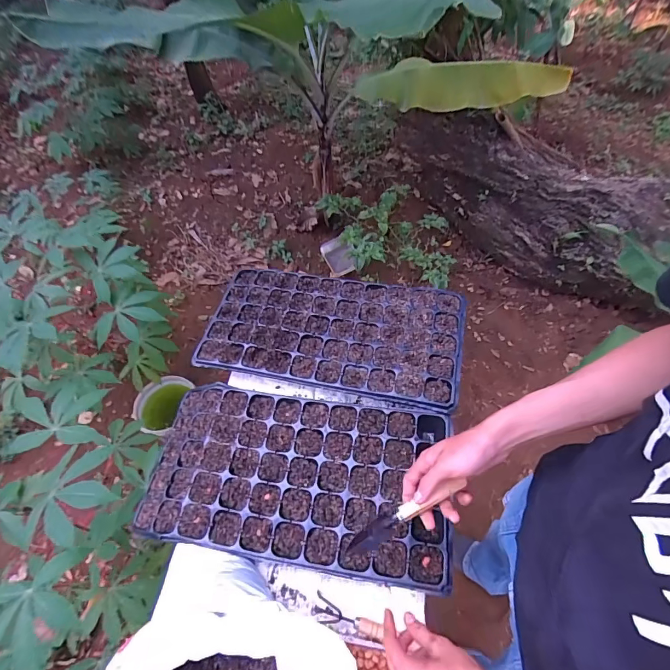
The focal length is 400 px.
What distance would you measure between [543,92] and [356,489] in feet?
4.136

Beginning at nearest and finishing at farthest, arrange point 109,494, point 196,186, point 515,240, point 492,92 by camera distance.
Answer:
1. point 109,494
2. point 492,92
3. point 515,240
4. point 196,186

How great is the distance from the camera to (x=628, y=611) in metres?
0.308

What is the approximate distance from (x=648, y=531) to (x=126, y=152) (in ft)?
9.389

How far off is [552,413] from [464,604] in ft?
3.284

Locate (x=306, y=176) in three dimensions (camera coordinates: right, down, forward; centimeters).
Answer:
(-17.2, -94.7, 237.0)

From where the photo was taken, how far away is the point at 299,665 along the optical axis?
0.453 m

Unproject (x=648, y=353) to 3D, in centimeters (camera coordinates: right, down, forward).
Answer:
(33.4, 2.0, 42.2)

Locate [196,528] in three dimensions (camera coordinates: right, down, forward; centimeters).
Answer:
(-22.0, 30.7, 63.0)

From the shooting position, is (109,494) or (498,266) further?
(498,266)

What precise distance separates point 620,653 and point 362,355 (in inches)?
21.55

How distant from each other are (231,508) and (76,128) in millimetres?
2307

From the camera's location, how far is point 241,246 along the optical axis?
201.8 centimetres

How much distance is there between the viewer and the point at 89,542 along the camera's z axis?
95.3 cm

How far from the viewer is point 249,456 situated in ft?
2.261

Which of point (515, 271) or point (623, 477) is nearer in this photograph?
point (623, 477)

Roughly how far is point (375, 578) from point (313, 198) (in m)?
2.105

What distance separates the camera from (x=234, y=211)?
2131 mm

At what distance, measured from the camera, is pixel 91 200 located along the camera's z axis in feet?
6.762

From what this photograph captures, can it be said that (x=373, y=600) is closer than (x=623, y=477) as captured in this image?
No

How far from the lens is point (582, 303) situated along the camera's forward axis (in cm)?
195.7

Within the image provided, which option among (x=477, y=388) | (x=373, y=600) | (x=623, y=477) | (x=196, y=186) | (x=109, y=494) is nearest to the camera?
(x=623, y=477)

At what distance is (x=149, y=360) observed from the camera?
1.308 metres
